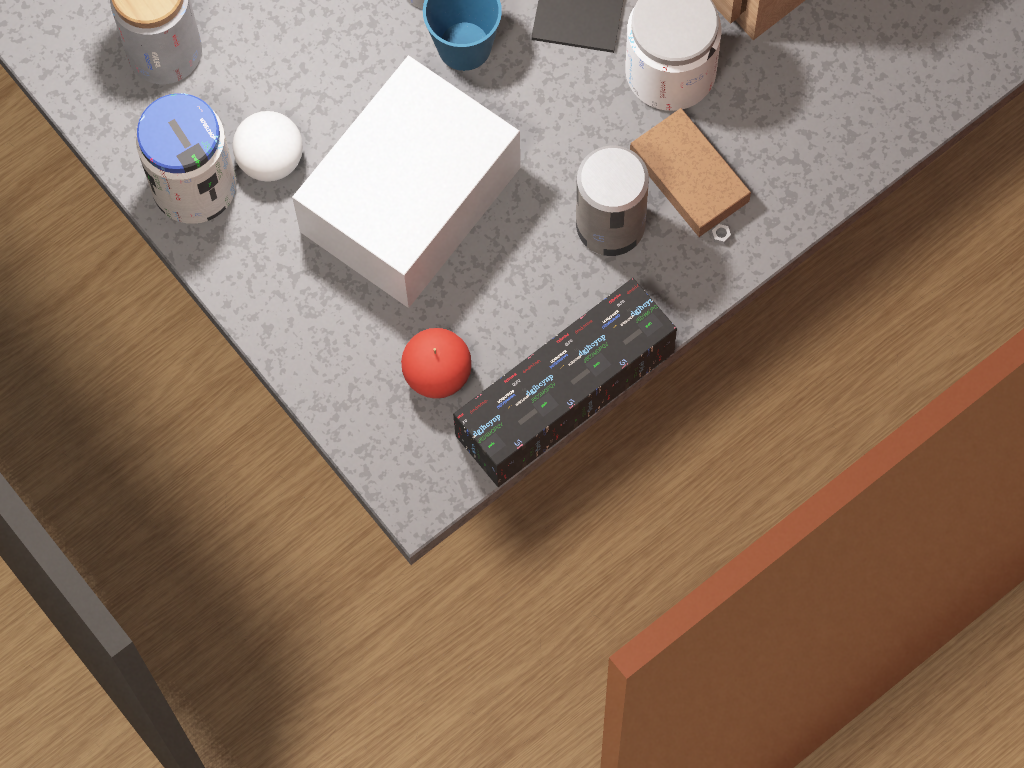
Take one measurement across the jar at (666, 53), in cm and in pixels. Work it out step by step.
Physical span ≈ 8.6 cm
Edge pixels: (626, 52), (717, 56)
Apparent span = sqrt((717 - 626)^2 + (56 - 52)^2) = 91 px
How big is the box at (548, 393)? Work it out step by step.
Physical span ≈ 21.8 cm
Edge pixels: (471, 453), (659, 309)
Apparent span = sqrt((659 - 471)^2 + (453 - 309)^2) = 237 px
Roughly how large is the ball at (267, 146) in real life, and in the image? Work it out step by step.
Physical span ≈ 6.6 cm
Edge pixels: (242, 121), (292, 170)
Apparent span = sqrt((292 - 242)^2 + (170 - 121)^2) = 70 px
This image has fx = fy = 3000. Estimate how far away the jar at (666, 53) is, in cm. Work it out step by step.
Distance = focal length * physical span / apparent span = 3000 * 8.6 / 91 = 283.5 cm
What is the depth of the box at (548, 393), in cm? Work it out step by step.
Distance = focal length * physical span / apparent span = 3000 * 21.8 / 237 = 275.9 cm
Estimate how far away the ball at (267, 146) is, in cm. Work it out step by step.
Distance = focal length * physical span / apparent span = 3000 * 6.6 / 70 = 282.9 cm
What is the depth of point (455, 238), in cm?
282.9
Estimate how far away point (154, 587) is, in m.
3.429
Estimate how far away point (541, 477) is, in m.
3.464
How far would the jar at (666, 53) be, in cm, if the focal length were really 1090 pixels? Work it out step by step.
Distance = focal length * physical span / apparent span = 1090 * 8.6 / 91 = 103.0 cm
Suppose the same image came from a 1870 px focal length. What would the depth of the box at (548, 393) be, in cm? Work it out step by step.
Distance = focal length * physical span / apparent span = 1870 * 21.8 / 237 = 172.0 cm
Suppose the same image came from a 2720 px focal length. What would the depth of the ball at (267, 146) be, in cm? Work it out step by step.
Distance = focal length * physical span / apparent span = 2720 * 6.6 / 70 = 256.5 cm
